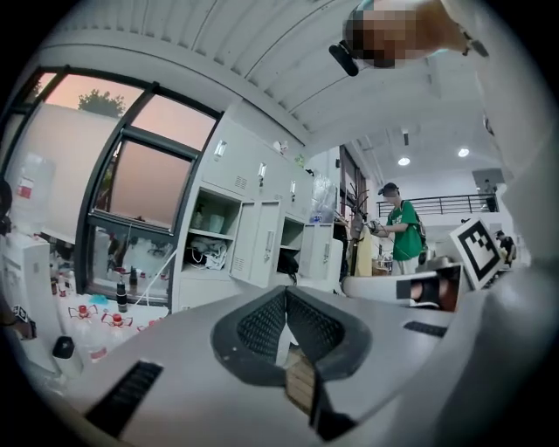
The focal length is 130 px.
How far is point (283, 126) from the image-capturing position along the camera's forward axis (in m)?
1.526

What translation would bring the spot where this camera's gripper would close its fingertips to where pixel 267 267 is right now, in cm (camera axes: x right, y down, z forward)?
(-6.8, 14.7, 46.0)

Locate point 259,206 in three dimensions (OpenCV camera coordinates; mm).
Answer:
(-109, -84, 665)

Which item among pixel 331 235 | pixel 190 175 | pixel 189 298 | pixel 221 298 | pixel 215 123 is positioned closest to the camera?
pixel 189 298

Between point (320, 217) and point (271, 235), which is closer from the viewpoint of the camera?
point (271, 235)

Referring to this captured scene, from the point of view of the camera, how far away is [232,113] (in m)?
1.108

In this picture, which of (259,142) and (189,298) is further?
(259,142)

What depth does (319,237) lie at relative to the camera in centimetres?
98.8

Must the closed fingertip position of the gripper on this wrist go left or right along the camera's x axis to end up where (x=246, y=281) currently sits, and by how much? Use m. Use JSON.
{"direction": "left", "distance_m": 0.173}

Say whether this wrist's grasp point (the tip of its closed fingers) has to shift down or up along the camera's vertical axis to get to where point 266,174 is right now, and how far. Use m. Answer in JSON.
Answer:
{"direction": "up", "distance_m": 0.380}

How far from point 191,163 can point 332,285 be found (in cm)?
184.2

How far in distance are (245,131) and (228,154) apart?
0.231 metres

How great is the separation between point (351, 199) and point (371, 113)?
9.627 ft

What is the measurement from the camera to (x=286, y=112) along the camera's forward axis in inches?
58.17

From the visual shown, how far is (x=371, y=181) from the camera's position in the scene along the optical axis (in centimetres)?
535.1

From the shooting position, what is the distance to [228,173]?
2.213ft

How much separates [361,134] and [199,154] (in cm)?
185.3

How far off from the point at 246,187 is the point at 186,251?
20.96 inches

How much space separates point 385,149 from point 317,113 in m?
4.257

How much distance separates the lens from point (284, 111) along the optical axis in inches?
57.07

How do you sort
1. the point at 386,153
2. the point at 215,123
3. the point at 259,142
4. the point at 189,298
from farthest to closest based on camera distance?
the point at 386,153
the point at 215,123
the point at 259,142
the point at 189,298

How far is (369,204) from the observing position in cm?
517.5

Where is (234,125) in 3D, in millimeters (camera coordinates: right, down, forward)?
(-291, -609, 686)

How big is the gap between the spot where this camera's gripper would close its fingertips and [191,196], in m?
0.642

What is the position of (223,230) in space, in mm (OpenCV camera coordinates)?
(-426, 60, 920)

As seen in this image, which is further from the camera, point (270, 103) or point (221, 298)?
point (270, 103)

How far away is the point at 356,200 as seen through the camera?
1.472 meters
